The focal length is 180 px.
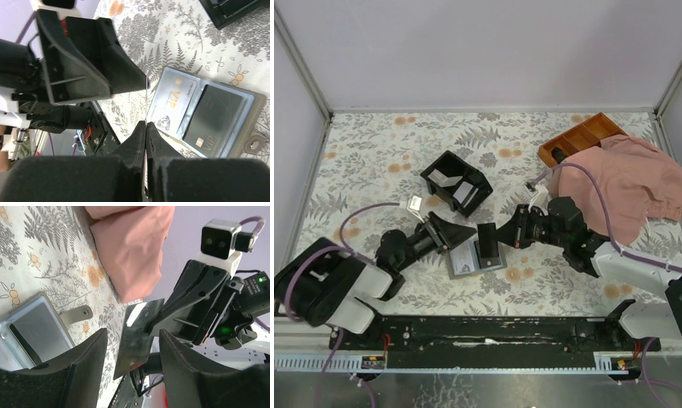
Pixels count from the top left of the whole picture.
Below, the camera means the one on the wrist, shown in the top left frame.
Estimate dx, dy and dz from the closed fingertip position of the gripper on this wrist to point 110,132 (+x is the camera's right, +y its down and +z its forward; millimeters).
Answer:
(-66, 52, 275)

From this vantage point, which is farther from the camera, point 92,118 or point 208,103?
point 92,118

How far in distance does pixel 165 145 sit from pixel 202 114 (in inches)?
6.37

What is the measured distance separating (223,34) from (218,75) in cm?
5.7

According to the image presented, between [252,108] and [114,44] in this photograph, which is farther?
[114,44]

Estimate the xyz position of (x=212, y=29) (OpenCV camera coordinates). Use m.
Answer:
(0.113, -0.105, 0.256)

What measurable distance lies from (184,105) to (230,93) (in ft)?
0.219

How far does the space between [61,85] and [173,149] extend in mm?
156

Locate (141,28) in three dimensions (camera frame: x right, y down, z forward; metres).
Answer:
(0.015, -0.156, 0.391)

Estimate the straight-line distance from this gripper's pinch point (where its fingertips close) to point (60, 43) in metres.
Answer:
0.117

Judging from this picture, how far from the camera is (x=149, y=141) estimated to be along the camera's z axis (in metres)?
0.097

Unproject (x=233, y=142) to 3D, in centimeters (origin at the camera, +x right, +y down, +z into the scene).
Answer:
(11.4, 4.8, 20.4)

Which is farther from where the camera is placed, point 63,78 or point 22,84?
point 22,84

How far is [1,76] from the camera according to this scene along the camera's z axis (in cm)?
25.3

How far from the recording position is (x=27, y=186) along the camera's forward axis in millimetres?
31

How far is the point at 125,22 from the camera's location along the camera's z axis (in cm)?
44.6

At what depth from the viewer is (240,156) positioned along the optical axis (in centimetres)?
20.2

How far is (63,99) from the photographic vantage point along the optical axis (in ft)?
0.666

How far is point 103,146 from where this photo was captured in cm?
43.7

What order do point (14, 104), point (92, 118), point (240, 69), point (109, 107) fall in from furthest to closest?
1. point (92, 118)
2. point (109, 107)
3. point (14, 104)
4. point (240, 69)

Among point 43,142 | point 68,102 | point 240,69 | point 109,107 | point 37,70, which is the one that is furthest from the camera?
point 43,142

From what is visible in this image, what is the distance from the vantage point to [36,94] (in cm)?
30.6

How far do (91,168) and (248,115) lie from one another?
212mm

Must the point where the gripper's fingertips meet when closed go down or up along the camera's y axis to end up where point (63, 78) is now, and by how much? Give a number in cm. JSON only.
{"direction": "up", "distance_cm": 4.4}

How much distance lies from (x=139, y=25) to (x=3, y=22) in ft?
1.388

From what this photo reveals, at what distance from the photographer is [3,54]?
0.789 feet

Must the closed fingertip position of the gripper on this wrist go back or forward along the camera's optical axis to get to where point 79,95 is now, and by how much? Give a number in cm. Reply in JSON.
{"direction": "forward", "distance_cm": 4.1}
